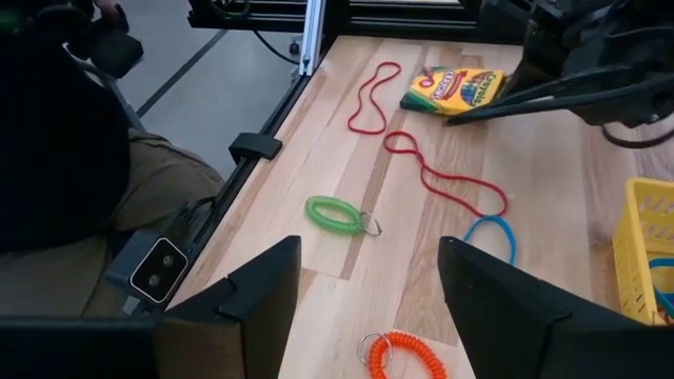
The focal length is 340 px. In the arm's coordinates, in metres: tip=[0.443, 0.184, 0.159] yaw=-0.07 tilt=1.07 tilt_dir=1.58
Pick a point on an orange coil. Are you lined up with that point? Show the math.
Orange coil: pixel (401, 340)
Spot straight below the gripper: (384, 374)
Error right in the image ≈ 0.015 m
Error up in the image ≈ 0.020 m
Image right, in the arm's axes = (cos(yaw), sin(yaw)) = (cos(-0.07), sin(-0.07)) = (0.998, -0.070)
Image up, in the arm's axes = (-sin(yaw), cos(yaw)) = (0.070, 0.998)
Move = error right * image right + error up * image up = 0.015 * (0.998, -0.070) + 0.020 * (0.070, 0.998) = (0.016, 0.019) m
Target = tip + move = (0.443, 0.184) + (0.016, 0.019) = (0.459, 0.203) m
Distance to move = sqrt(0.016^2 + 0.019^2) = 0.025 m
Lined up (within 0.02 m)? 0.025 >= 0.02, so no
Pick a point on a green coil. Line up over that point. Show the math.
Green coil: pixel (352, 227)
Spot straight below the gripper: (384, 374)
Error right in the image ≈ -0.018 m
Error up in the image ≈ 0.117 m
Image right, in the arm's axes = (cos(yaw), sin(yaw)) = (cos(-0.07), sin(-0.07)) = (0.998, -0.070)
Image up, in the arm's axes = (-sin(yaw), cos(yaw)) = (0.070, 0.998)
Move = error right * image right + error up * image up = -0.018 * (0.998, -0.070) + 0.117 * (0.070, 0.998) = (-0.010, 0.118) m
Target = tip + move = (0.443, 0.184) + (-0.010, 0.118) = (0.433, 0.302) m
Distance to move = sqrt((-0.010)^2 + 0.118^2) = 0.118 m
Lined up before moving (within 0.02 m)? 0.118 >= 0.02, so no
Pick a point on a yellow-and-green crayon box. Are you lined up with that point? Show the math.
Yellow-and-green crayon box: pixel (448, 91)
Spot straight below the gripper: (384, 374)
Error right in the image ≈ 0.097 m
Error up in the image ≈ 0.284 m
Image right, in the arm's axes = (cos(yaw), sin(yaw)) = (cos(-0.07), sin(-0.07)) = (0.998, -0.070)
Image up, in the arm's axes = (-sin(yaw), cos(yaw)) = (0.070, 0.998)
Move = error right * image right + error up * image up = 0.097 * (0.998, -0.070) + 0.284 * (0.070, 0.998) = (0.117, 0.277) m
Target = tip + move = (0.443, 0.184) + (0.117, 0.277) = (0.560, 0.461) m
Distance to move = sqrt(0.117^2 + 0.277^2) = 0.301 m
Lined up (within 0.02 m)? 0.301 >= 0.02, so no
